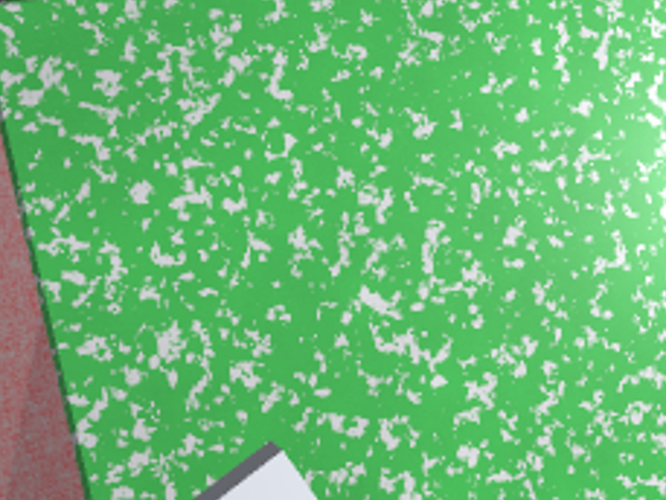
From the camera's point of view, is the point at 600,140 more than 50 centimetres away?
A. No B. Yes
Answer:
A.
What's the 3D distance the point at 580,193 to the point at 600,140?
A. 7.5 centimetres B. 1.8 centimetres C. 3.7 centimetres
Answer:
B.
I want to know how far the point at 618,164 is from the point at 652,123.
A. 1.9 centimetres B. 6.4 centimetres C. 3.5 centimetres D. 11.8 centimetres
Answer:
A.
Please compute the straight-line distance between the point at 312,27 and the point at 13,335.
A. 68.5 centimetres B. 110.5 centimetres
Answer:
A.
Which is farther away in this picture, the point at 13,335 or the point at 652,123?
A. the point at 652,123 B. the point at 13,335
Answer:
B.
What's the depth to the point at 580,193?
A. 25.9 centimetres B. 37.4 centimetres
Answer:
A.
More than 20 centimetres between the camera and the point at 618,164?
A. No B. Yes
Answer:
B.
